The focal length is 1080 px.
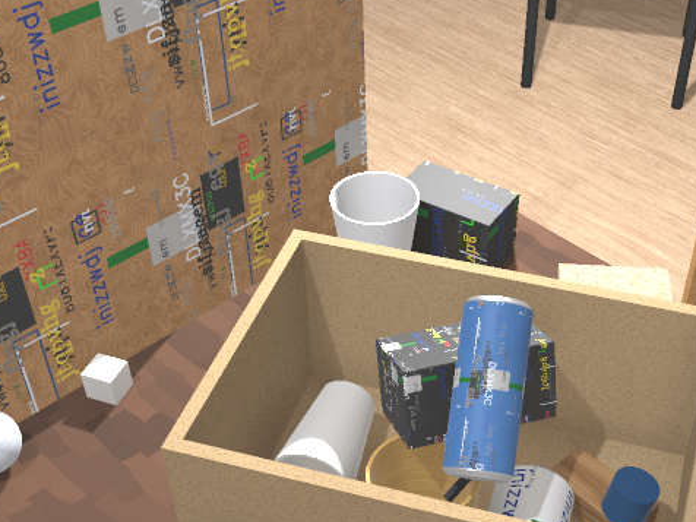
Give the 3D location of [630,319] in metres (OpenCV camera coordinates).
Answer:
(0.232, 0.048, 0.871)

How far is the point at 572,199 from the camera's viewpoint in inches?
93.55

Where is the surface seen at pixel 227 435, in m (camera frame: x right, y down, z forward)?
(-0.095, 0.137, 0.849)

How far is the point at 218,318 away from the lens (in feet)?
3.660

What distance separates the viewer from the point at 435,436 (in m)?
0.826

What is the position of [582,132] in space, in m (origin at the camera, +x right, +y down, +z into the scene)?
(0.565, -0.310, 2.582)

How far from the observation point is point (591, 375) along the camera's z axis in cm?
92.3

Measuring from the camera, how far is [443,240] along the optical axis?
114.2 centimetres

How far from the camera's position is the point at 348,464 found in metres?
0.887

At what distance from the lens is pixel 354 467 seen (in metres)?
0.896

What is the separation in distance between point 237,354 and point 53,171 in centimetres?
37.4

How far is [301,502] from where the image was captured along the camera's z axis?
0.747 metres

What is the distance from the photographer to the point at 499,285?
89.5 cm
